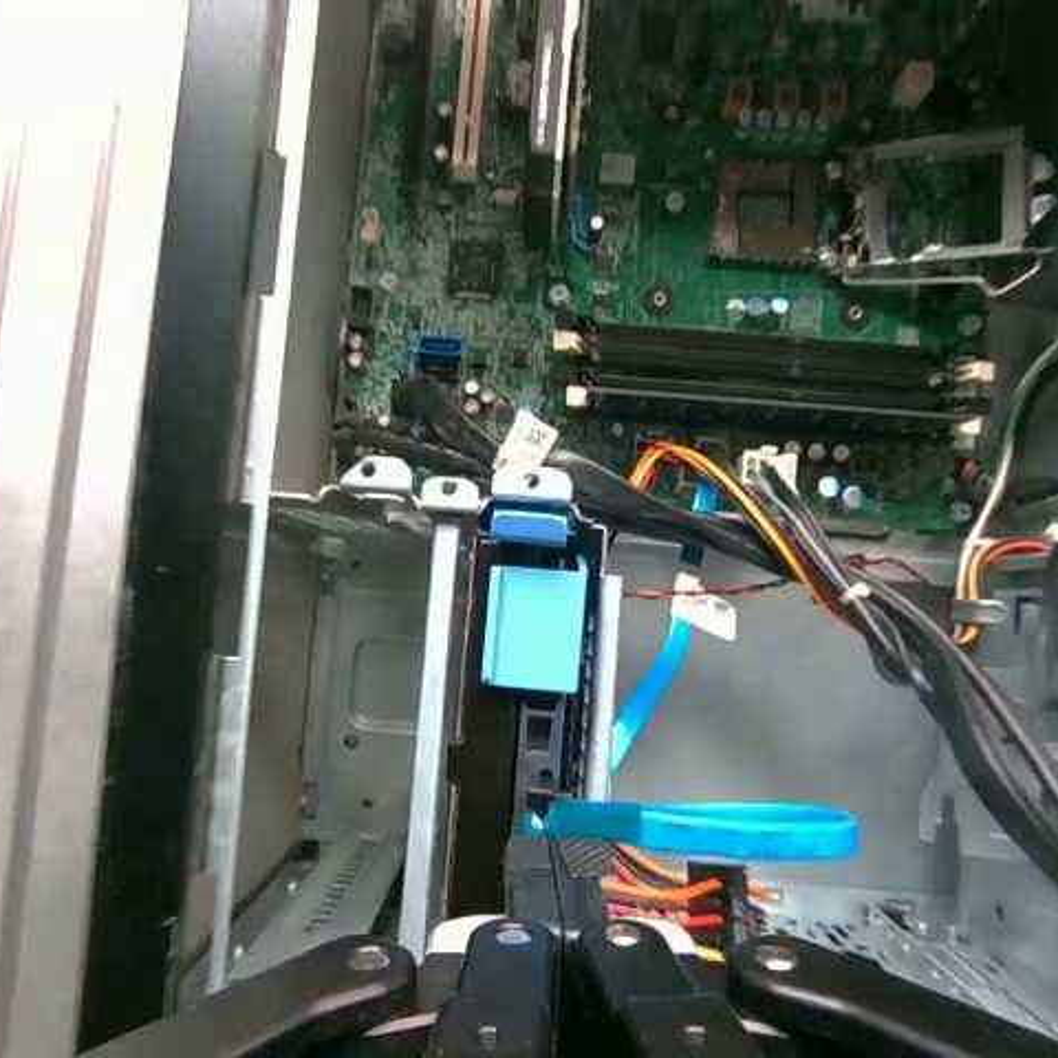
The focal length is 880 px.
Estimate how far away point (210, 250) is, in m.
0.180
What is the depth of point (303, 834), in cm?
34.0
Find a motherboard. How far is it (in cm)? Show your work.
Location: (651, 221)
Opposite edges: (355, 215), (976, 271)
Size in the image = sqrt((976 - 355)^2 + (271 - 215)^2) = 624 px
Physical size ≈ 23.2 cm
Depth = focal length * physical size / size in the image = 880 * 23.2 / 624 = 32.7 cm
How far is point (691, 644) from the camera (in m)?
0.345
